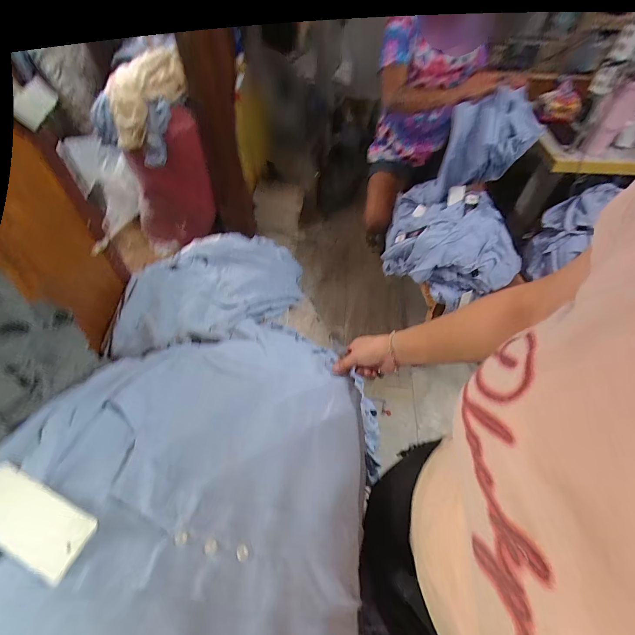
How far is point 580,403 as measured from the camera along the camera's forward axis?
174 mm

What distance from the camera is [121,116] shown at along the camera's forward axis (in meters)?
1.41

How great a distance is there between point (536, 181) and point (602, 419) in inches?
57.86

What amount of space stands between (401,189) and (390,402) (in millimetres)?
949

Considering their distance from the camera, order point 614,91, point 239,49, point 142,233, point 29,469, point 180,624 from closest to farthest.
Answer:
1. point 180,624
2. point 29,469
3. point 614,91
4. point 239,49
5. point 142,233

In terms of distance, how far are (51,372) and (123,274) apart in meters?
0.41

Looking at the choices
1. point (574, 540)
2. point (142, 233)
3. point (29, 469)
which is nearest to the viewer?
point (574, 540)

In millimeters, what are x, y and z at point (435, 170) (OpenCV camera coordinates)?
(535, -667, 1477)

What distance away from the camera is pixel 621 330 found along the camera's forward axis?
0.581ft

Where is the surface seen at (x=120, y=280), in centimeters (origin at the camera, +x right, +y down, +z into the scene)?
(-43.0, -8.0, 71.1)

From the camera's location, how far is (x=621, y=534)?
144 mm

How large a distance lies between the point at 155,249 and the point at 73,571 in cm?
192.2

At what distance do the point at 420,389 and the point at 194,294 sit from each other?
3.069 ft

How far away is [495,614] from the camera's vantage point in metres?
0.18

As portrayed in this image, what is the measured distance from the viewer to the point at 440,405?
128.0cm

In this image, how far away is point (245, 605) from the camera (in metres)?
0.27

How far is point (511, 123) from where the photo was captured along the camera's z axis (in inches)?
39.98

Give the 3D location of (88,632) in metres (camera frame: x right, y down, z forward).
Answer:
(-0.170, 0.235, 0.243)

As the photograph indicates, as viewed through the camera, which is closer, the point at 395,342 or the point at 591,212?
the point at 395,342

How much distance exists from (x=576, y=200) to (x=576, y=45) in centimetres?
117.1

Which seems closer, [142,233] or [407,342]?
[407,342]

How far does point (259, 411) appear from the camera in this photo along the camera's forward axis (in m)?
0.42

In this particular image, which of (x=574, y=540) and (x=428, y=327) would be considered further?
(x=428, y=327)
